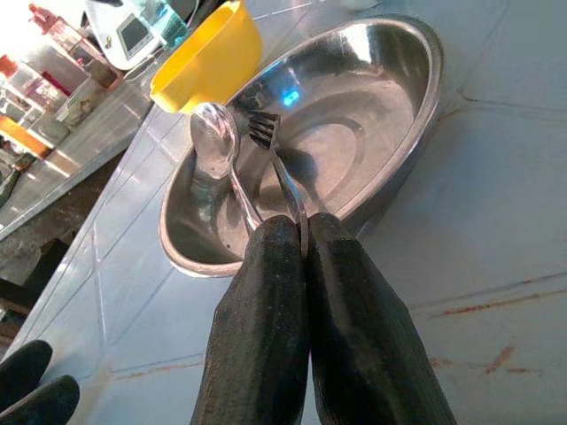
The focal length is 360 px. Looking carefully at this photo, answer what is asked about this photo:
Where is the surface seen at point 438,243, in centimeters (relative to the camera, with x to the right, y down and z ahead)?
(5.3, 1.2, 12.1)

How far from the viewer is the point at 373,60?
7.21 inches

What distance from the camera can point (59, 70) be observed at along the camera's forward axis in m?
1.134

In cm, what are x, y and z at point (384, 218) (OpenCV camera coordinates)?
(4.0, 0.5, 14.0)

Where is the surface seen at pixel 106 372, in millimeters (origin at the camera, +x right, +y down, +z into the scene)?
(-103, 97, 207)

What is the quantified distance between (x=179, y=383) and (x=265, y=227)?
116 millimetres

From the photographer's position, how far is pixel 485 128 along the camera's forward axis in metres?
0.136

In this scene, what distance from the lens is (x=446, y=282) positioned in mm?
111

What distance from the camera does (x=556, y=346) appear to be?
85mm

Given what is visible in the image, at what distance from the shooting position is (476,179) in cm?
12.6

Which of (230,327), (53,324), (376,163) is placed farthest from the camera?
(53,324)

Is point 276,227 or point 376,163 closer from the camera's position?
point 276,227

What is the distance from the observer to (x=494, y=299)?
0.100 metres

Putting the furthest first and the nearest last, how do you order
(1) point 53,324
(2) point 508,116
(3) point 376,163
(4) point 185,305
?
1. (1) point 53,324
2. (4) point 185,305
3. (3) point 376,163
4. (2) point 508,116

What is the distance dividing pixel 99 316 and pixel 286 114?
19.9cm

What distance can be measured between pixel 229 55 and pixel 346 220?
0.212 meters

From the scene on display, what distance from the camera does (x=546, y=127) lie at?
12.1 centimetres

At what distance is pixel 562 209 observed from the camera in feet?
0.336

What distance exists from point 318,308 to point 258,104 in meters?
0.187

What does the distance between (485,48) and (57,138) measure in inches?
50.21

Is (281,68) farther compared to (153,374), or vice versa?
(281,68)

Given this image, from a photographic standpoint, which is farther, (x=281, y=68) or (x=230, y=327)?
(x=281, y=68)

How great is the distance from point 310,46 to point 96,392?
23.4 cm
